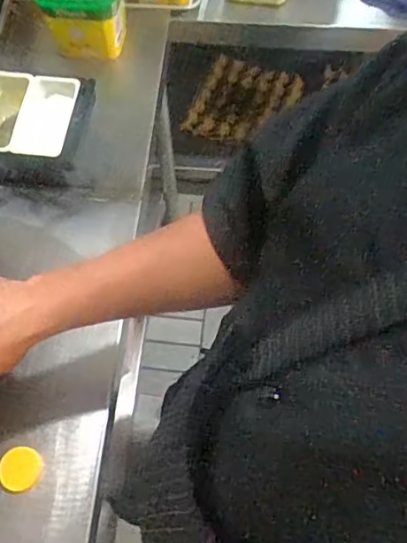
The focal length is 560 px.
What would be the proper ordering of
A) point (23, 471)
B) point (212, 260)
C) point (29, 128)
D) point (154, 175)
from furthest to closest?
1. point (154, 175)
2. point (29, 128)
3. point (23, 471)
4. point (212, 260)

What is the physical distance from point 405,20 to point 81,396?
3.145ft

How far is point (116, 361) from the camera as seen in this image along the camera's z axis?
73.9 cm

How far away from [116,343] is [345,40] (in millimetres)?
727

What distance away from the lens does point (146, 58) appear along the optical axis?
1.231 metres

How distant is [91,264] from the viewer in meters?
0.485

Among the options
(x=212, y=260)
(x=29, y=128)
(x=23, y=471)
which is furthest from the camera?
(x=29, y=128)

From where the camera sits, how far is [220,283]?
0.489 m

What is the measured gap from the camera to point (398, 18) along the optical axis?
112.0cm

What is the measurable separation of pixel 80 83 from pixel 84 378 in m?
0.436

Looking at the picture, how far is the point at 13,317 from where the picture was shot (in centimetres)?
48.6

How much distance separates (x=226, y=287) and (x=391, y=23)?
891mm

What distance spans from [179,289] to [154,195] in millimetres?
474

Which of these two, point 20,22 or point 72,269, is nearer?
point 72,269

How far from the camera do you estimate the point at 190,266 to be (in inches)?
18.97

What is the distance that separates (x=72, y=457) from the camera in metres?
0.714

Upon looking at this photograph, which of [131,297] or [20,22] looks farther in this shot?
[20,22]

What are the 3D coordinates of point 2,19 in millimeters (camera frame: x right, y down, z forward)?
(-367, -458, 984)

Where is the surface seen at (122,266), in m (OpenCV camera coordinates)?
(-0.070, -0.005, 0.477)

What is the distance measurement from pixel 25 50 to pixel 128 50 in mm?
241

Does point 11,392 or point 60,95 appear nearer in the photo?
point 11,392

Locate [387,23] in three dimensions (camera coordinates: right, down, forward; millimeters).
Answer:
(373, -505, 1127)

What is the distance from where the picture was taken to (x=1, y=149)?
0.784 m
